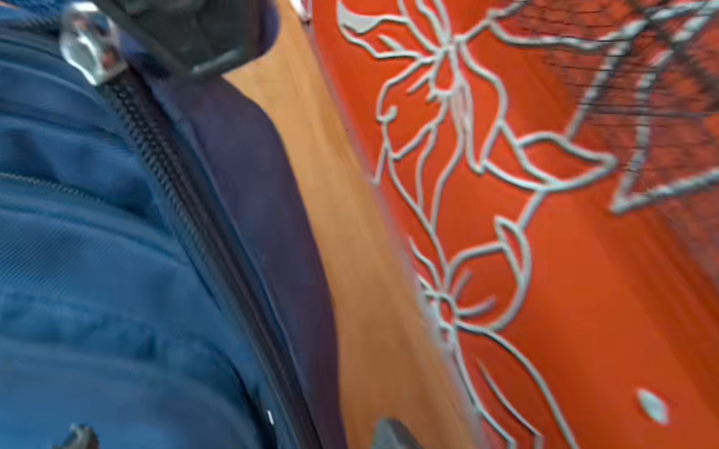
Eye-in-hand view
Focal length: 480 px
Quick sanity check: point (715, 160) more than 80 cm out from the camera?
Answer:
No
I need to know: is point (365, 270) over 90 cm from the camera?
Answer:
No
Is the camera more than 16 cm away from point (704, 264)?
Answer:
Yes
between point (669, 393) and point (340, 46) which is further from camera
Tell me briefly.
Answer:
Of the two, point (669, 393) and point (340, 46), the farther is point (340, 46).
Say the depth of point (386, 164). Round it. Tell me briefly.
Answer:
Point (386, 164) has a depth from the camera of 60 cm.
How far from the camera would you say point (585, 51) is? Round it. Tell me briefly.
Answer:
In camera coordinates, point (585, 51) has a depth of 42 cm.
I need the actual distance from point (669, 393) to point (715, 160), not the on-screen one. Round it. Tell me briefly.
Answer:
The distance separating point (669, 393) and point (715, 160) is roughly 15 cm.
